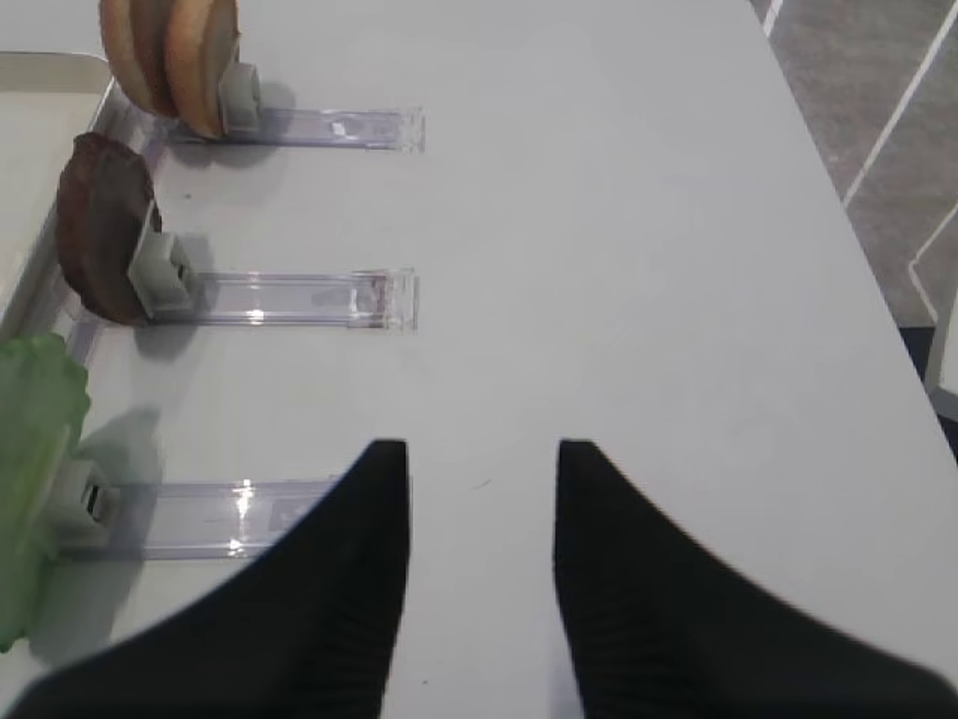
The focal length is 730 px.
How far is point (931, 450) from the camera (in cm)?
35.3
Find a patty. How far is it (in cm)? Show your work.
Position in the image: (104, 225)
Opposite edges: (100, 317), (107, 137)
Apparent span = sqrt((107 - 100)**2 + (317 - 137)**2) = 180 px
Actual span ~ 7.3 cm
Distance = focal length * actual span / apparent span = 730 * 7.3 / 180 = 29.6 cm
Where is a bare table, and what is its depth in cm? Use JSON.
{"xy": [629, 225], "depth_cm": 42.7}
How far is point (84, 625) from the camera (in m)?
0.265
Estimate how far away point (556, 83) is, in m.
0.505
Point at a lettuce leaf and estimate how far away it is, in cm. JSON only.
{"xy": [33, 451], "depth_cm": 24.3}
